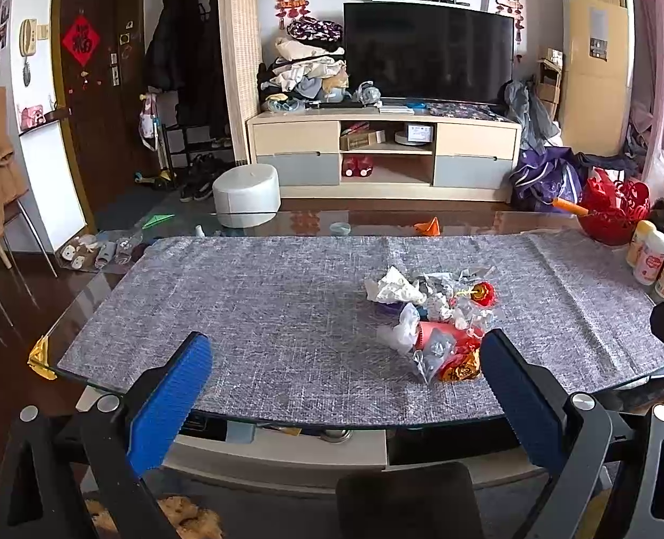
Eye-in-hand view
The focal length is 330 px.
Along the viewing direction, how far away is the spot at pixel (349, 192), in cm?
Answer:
That's 175 cm.
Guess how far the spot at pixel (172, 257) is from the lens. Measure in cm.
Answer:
Looks like 61 cm.
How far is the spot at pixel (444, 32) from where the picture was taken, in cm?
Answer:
The depth is 151 cm.
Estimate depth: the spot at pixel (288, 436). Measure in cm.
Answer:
46 cm or so.
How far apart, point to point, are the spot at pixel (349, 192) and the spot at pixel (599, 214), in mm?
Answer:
I get 1345 mm.
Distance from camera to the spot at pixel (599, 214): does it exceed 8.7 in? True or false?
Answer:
true
